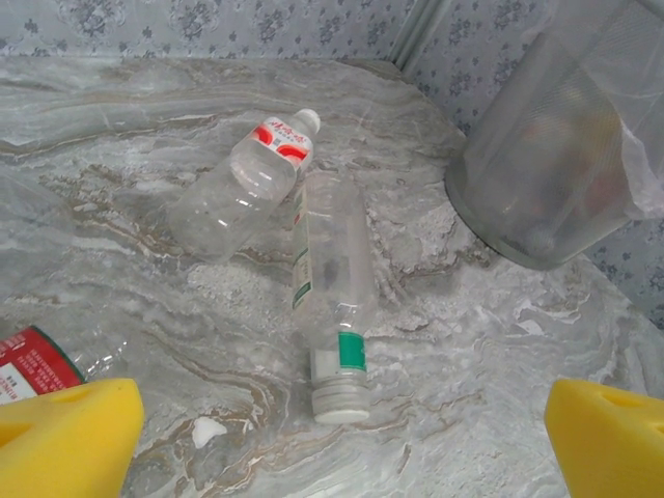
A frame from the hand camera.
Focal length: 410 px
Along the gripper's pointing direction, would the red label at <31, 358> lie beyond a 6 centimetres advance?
Yep.
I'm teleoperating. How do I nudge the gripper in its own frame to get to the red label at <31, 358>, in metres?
It's 0.152 metres left, 0.062 metres down and 0.085 metres forward in the gripper's frame.
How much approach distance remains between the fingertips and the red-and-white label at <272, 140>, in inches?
About 12.4 inches, forward only.
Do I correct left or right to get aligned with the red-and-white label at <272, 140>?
Left, no doubt.
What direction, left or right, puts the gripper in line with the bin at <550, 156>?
It's right for the bin at <550, 156>.
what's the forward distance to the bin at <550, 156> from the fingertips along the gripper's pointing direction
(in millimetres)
Approx. 374 millimetres.
